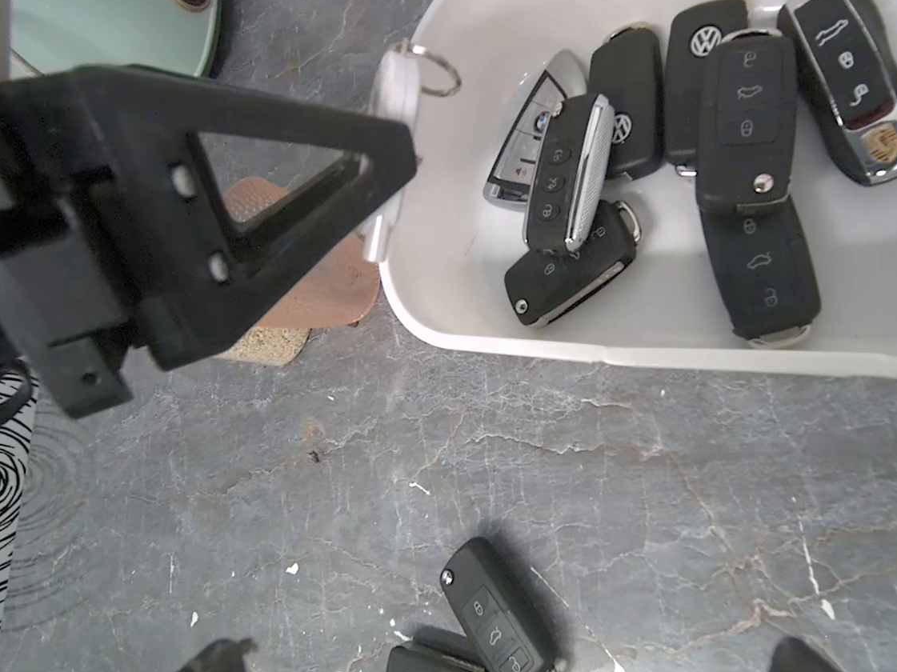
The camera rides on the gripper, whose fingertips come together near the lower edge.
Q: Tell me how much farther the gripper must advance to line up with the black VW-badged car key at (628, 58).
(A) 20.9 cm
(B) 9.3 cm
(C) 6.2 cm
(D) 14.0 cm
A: A
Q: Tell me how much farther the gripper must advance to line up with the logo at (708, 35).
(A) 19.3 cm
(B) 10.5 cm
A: A
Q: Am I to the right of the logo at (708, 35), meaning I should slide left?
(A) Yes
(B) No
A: B
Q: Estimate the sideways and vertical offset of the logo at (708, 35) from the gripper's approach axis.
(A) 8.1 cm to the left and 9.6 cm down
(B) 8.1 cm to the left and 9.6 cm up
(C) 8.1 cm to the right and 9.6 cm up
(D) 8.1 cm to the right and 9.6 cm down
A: C
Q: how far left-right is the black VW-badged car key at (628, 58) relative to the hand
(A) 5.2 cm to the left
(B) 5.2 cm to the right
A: B
